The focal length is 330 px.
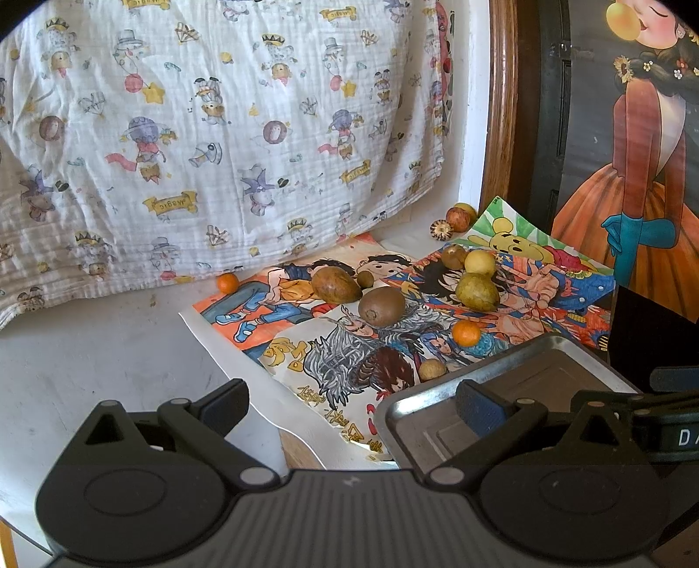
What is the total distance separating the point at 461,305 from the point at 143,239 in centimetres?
45.9

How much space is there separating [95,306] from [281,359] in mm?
281

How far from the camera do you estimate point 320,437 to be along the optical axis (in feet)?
0.87

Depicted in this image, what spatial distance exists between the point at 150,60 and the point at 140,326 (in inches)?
14.28

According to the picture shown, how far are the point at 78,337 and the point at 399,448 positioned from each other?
44.0 centimetres

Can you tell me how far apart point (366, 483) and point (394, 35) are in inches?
24.84

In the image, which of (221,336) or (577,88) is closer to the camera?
(221,336)

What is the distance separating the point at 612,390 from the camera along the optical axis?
0.29m

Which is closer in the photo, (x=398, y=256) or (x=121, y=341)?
(x=121, y=341)

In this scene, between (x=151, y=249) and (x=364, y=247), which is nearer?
(x=151, y=249)

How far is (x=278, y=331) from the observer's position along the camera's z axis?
0.40 m

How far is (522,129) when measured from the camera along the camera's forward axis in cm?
69.4

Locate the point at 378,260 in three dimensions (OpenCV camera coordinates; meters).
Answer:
(0.048, -0.083, 0.604)

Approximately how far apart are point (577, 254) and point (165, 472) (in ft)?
2.84

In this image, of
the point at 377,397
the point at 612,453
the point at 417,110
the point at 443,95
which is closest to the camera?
the point at 612,453

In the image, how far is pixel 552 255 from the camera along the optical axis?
0.66 m

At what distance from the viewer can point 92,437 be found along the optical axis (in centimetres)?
6.0

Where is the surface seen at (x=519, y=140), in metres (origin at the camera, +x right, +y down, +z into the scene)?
(0.439, -0.432, 0.693)

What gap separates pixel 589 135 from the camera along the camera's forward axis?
64.6cm

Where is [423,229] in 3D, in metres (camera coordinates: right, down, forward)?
(0.172, -0.181, 0.753)

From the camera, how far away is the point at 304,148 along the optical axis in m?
0.43

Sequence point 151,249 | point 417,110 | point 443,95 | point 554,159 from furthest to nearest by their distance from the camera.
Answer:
point 554,159 → point 443,95 → point 417,110 → point 151,249

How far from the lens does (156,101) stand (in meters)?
0.28
